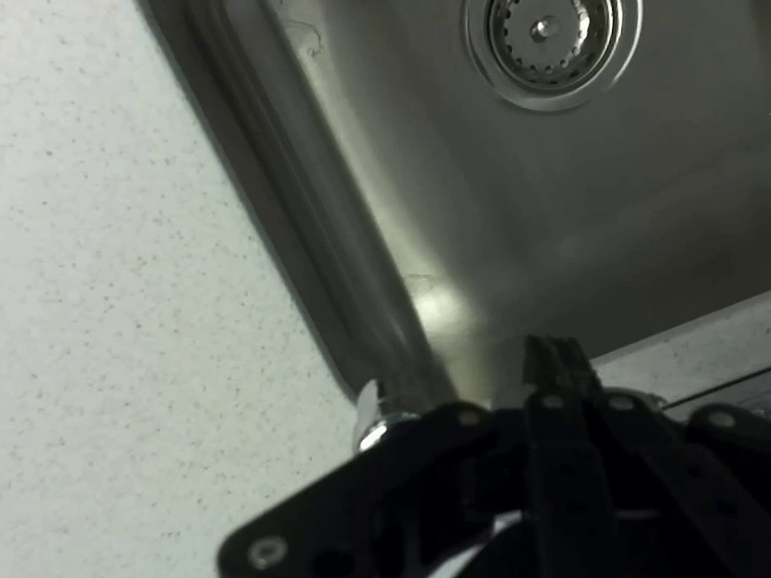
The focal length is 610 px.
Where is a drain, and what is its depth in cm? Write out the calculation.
Location: (553, 46)
Edges: (472, 55), (631, 55)
Size in pixels = 631 − 472 = 159 px
Physical size ≈ 10.7 cm
Distance = focal length × physical size ÷ size in pixels = 610 × 10.7 ÷ 159 = 41.1 cm
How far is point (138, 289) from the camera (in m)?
0.280
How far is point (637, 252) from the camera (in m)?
0.439
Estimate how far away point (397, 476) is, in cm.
10.2
